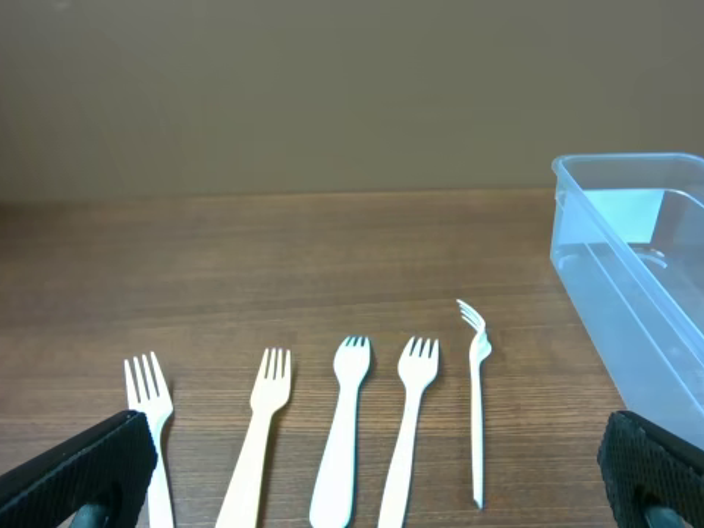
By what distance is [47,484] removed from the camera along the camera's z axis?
69mm

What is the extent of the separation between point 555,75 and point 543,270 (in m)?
0.247

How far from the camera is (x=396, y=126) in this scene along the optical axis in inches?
22.87

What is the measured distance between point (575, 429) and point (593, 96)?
0.418 metres

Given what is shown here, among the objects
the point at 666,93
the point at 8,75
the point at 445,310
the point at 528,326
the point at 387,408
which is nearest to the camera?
the point at 387,408

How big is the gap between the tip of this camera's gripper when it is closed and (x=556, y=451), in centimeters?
23.2

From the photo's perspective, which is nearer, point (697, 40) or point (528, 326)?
point (528, 326)

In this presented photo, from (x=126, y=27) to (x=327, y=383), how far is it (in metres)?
0.468

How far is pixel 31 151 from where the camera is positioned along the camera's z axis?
0.634 metres

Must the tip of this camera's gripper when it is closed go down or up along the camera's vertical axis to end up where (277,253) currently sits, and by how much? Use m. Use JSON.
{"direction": "up", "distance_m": 0.045}

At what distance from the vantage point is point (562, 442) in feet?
0.928

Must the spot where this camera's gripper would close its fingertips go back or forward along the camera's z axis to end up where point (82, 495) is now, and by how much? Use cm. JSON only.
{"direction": "back", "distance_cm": 1.9}

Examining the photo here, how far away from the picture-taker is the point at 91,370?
1.217 feet

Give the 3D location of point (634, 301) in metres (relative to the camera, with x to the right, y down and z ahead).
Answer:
(0.169, 0.022, 0.273)

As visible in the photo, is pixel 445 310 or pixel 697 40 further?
pixel 697 40

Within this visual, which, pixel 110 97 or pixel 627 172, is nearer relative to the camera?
pixel 627 172

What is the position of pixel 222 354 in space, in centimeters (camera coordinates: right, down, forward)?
(-10.0, 7.0, 37.6)

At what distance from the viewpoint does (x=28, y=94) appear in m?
0.595

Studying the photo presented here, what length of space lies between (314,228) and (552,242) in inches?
10.06

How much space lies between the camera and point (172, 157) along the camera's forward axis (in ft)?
2.049

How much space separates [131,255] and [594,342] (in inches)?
18.03

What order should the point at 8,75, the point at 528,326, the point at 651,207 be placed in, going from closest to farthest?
the point at 528,326, the point at 651,207, the point at 8,75

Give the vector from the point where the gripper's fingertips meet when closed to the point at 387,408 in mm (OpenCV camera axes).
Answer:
(20, 62, 221)

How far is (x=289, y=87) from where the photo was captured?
0.565 metres

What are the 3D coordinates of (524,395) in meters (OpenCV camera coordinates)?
(0.118, 0.089, 0.317)

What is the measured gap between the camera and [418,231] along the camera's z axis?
0.526 m

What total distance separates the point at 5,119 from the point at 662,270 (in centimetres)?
76.7
